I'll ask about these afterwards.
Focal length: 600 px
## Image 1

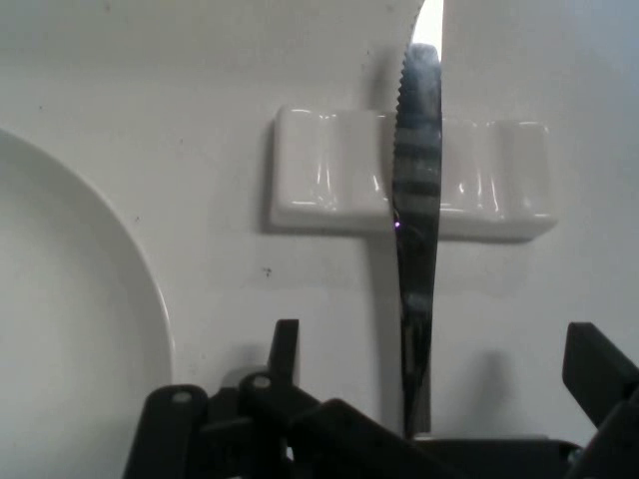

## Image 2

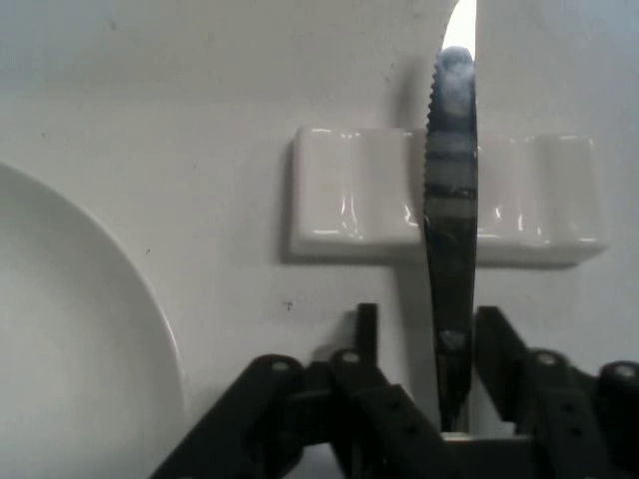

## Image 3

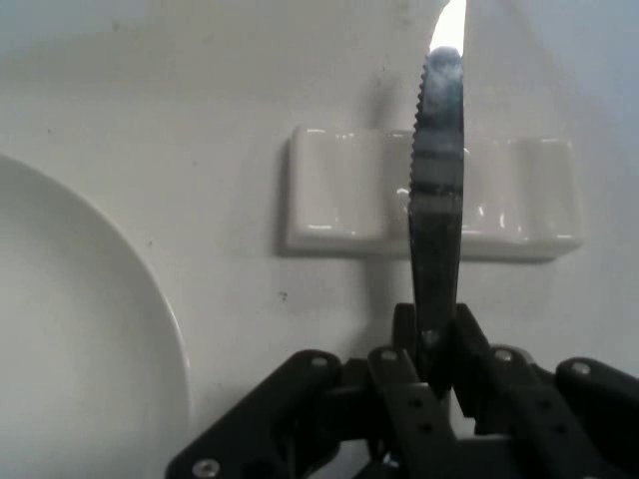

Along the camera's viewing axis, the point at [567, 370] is 13.7cm out.
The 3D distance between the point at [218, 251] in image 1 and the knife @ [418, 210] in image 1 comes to 7.7cm.
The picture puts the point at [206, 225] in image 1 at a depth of 23.0cm.
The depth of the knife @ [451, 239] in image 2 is 19.6cm.
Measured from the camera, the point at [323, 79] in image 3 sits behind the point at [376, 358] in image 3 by 10.0cm.
